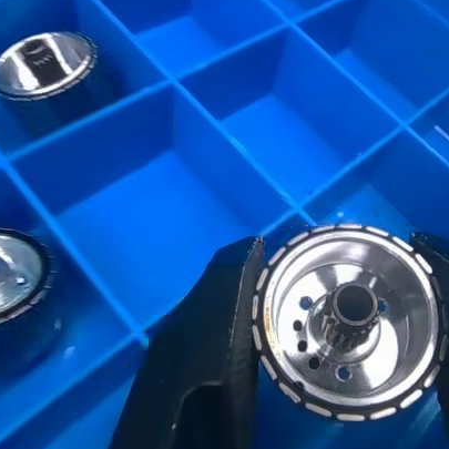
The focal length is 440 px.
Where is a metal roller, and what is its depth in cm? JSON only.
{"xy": [350, 338], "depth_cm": 8.4}
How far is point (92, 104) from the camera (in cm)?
14.8
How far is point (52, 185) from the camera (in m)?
0.131
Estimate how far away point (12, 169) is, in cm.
11.5
